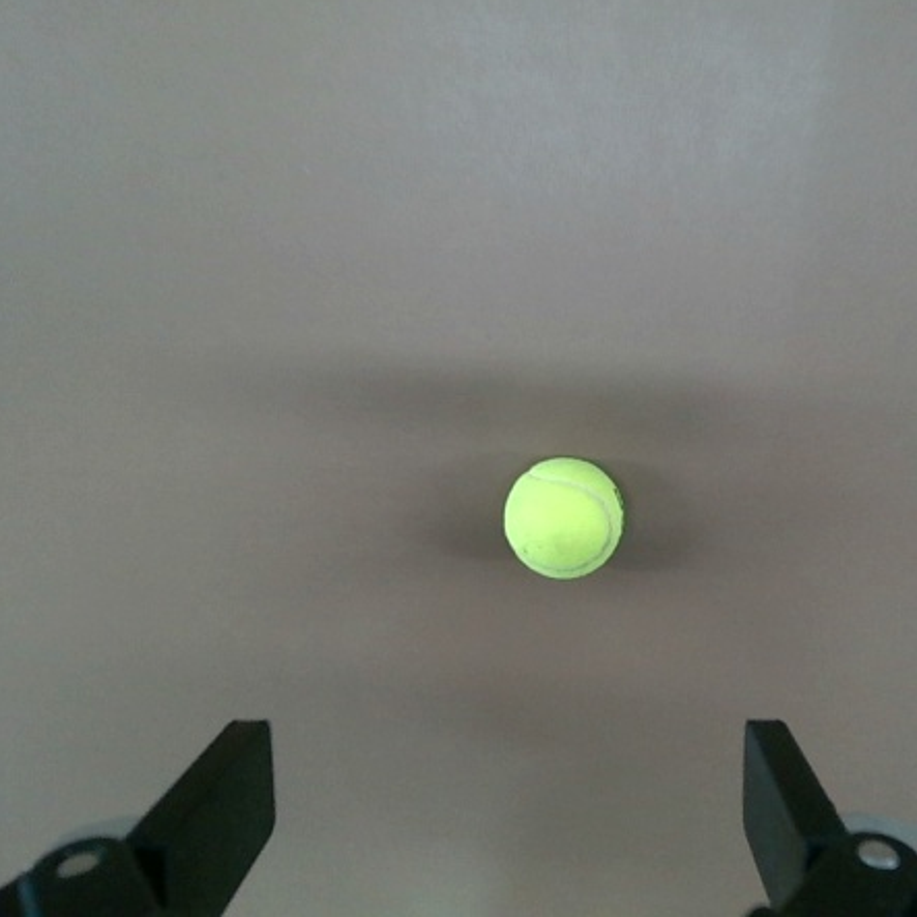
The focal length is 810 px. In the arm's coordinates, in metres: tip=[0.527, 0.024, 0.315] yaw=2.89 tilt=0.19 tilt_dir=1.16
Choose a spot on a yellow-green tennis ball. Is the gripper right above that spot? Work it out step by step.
Yellow-green tennis ball: at (566, 508)
Spot straight below the gripper: (558, 390)
Gap right in the picture ≈ 0.005 m
Gap up in the picture ≈ -0.055 m
Picture right, in the arm's axes = (cos(yaw), sin(yaw)) = (cos(2.89), sin(2.89)) = (-0.969, 0.249)
Picture up, in the arm's axes = (-sin(yaw), cos(yaw)) = (-0.249, -0.969)
Move = gap right × picture right + gap up × picture up = 0.005 × (-0.969, 0.249) + (-0.055) × (-0.249, -0.969) = (0.009, 0.055) m
Goal = tip + move = (0.527, 0.024) + (0.009, 0.055) = (0.536, 0.079) m
Distance to move = √(0.009² + 0.055²) = 0.056 m
Lined up (within 0.02 m)? 0.056 ≥ 0.02, so no
